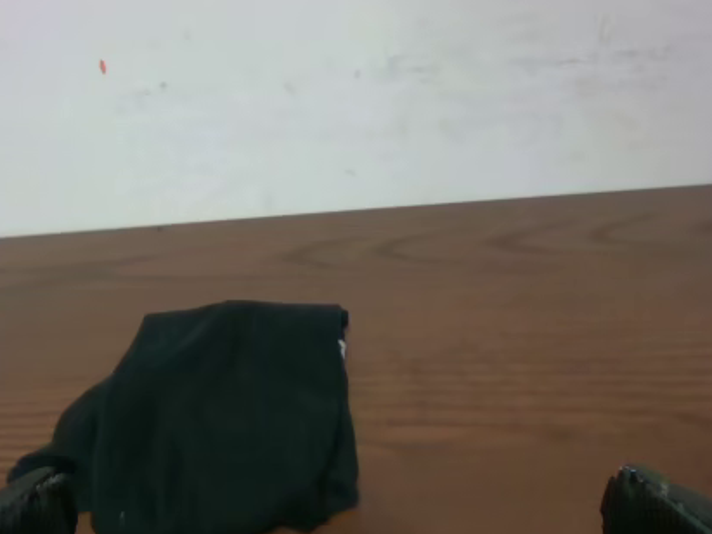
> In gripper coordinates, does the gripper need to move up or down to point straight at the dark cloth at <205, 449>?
Down
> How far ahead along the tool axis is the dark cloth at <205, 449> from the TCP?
16.9 cm
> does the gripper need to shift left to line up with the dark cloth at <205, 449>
Yes
